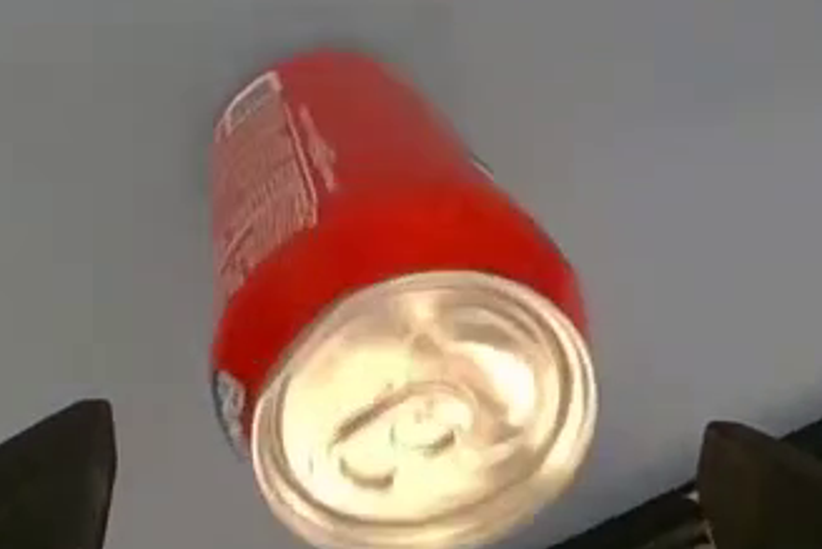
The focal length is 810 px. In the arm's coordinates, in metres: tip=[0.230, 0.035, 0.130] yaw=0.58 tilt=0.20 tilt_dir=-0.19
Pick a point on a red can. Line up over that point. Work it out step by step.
Red can: pixel (384, 404)
Where the gripper would land: (402, 415)
Error right in the image ≈ -0.003 m
Error up in the image ≈ 0.002 m
Image right, in the arm's axes = (cos(yaw), sin(yaw)) = (cos(0.58), sin(0.58)) = (0.836, 0.548)
Image up, in the arm's axes = (-sin(yaw), cos(yaw)) = (-0.548, 0.836)
Move = error right * image right + error up * image up = -0.003 * (0.836, 0.548) + 0.002 * (-0.548, 0.836) = (-0.004, 0.000) m
New position = tip + move = (0.230, 0.035) + (-0.004, 0.000) = (0.226, 0.035) m
Distance to move = sqrt((-0.004)^2 + 0.000^2) = 0.004 m
Lined up to begin with (within 0.02 m)? 0.004 < 0.02, so yes
